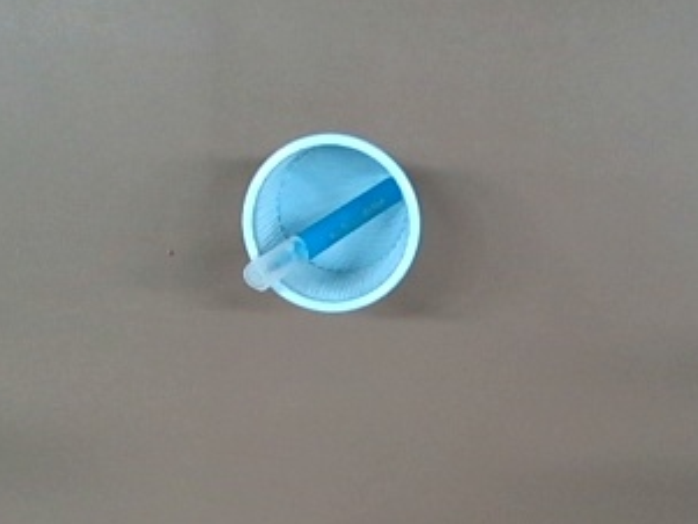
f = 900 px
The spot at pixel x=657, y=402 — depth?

The camera sees the spot at pixel x=657, y=402 at a depth of 0.566 m.

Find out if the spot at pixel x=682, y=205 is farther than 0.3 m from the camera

yes

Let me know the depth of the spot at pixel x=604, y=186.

From the viewpoint of this photo, the spot at pixel x=604, y=186 is 0.548 m away.

